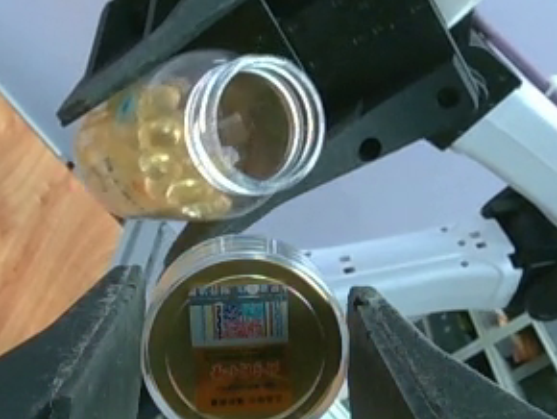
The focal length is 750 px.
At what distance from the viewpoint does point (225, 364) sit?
0.138 m

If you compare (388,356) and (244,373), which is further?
(244,373)

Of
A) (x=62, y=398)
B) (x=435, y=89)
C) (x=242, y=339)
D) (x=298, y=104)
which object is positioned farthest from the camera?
(x=435, y=89)

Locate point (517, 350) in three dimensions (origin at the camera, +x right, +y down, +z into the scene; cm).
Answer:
(144.1, 85.3, 459.5)

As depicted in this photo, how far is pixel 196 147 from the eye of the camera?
19.4cm

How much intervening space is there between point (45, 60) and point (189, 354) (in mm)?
706

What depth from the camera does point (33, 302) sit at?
560 millimetres

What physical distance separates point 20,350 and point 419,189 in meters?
0.771

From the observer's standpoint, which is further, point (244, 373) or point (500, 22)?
point (500, 22)

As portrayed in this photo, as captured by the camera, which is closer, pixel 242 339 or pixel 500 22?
pixel 242 339

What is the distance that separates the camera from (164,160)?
0.203 m

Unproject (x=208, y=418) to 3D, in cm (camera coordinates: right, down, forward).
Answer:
(-1.3, 3.9, 14.0)

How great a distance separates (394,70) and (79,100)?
117 millimetres

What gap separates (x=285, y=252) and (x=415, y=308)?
42.4 cm

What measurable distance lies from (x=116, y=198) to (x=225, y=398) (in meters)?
0.105

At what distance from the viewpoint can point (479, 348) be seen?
4.605 m

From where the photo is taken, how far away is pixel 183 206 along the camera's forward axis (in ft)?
0.693

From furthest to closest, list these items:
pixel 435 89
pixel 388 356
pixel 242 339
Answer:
pixel 435 89, pixel 242 339, pixel 388 356

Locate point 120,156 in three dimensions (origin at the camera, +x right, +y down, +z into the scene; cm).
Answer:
(-4.6, -1.5, 21.6)

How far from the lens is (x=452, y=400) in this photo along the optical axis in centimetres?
8.7

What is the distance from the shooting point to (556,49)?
0.765 m

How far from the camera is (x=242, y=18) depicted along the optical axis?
271mm

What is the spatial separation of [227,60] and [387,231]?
0.683 meters
